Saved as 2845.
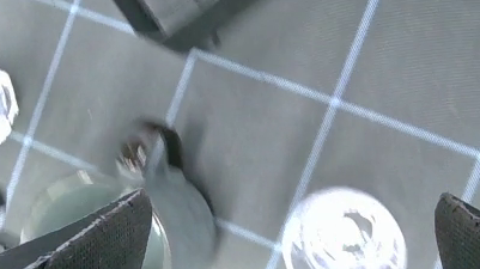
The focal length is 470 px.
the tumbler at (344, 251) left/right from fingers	Right by 32 millimetres
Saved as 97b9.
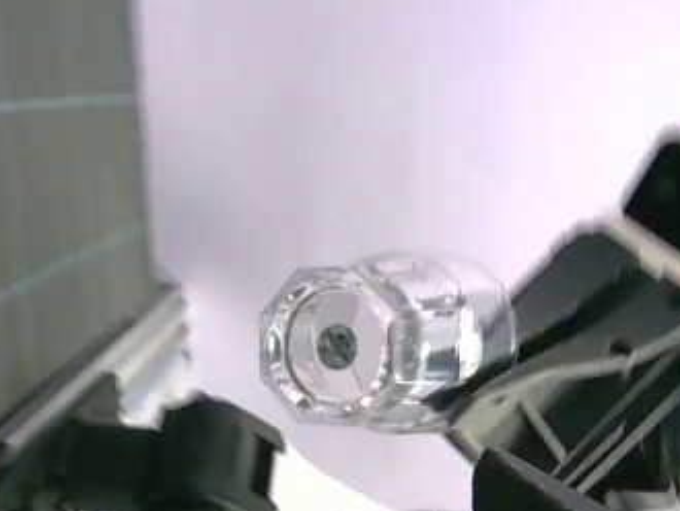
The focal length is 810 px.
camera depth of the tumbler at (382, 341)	216 millimetres
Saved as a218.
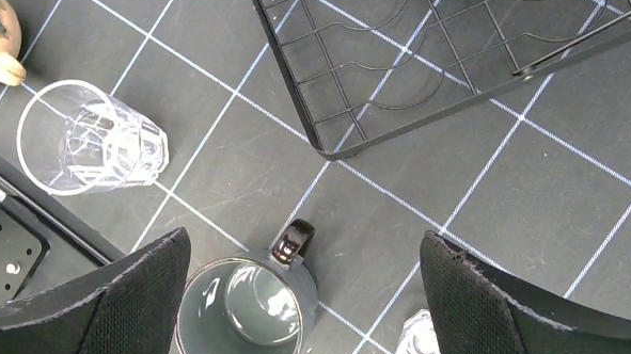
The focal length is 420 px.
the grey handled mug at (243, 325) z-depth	359 millimetres
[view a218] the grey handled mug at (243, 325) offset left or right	Left by 55 millimetres
